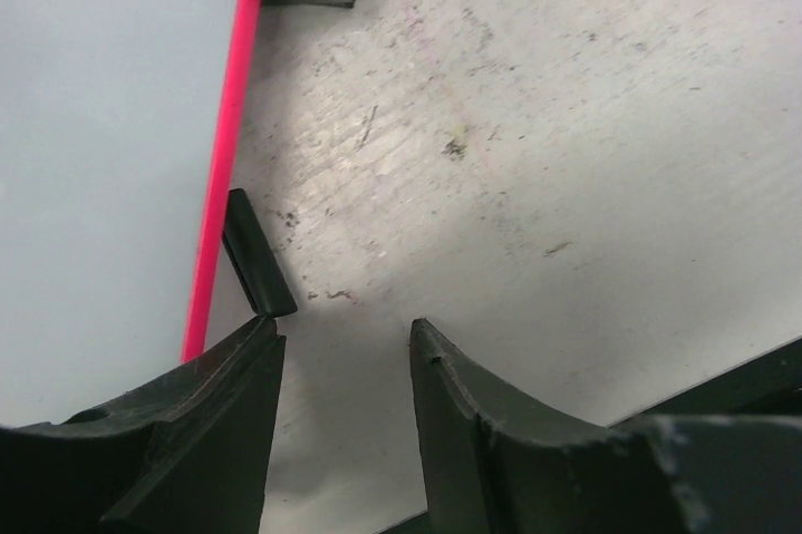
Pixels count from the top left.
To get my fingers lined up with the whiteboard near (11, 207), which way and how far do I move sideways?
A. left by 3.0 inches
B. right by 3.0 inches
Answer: A
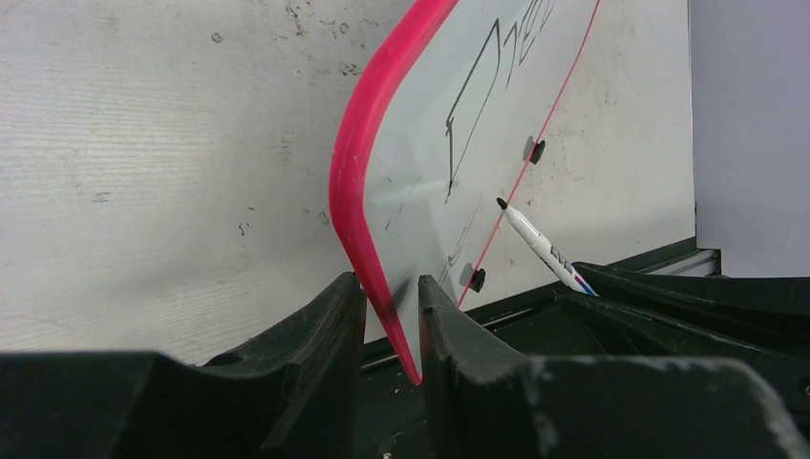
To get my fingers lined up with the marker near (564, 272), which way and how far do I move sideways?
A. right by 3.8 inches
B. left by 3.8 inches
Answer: A
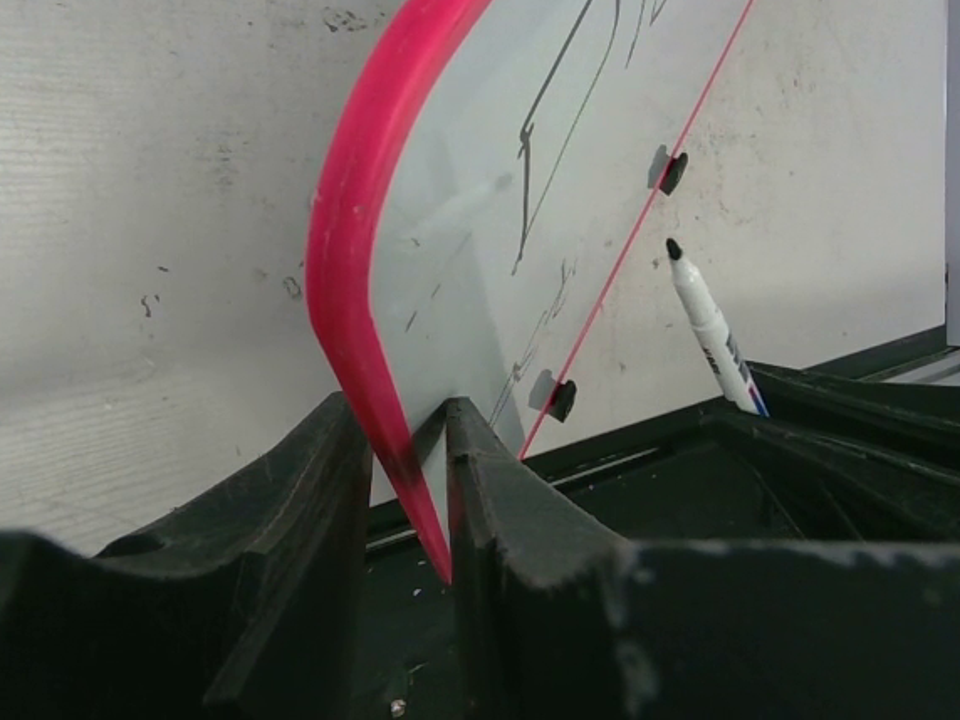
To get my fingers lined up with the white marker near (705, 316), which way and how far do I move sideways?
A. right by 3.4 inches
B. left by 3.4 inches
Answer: A
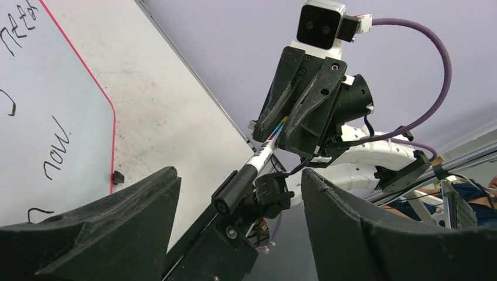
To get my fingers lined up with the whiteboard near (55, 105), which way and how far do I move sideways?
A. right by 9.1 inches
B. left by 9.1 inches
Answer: B
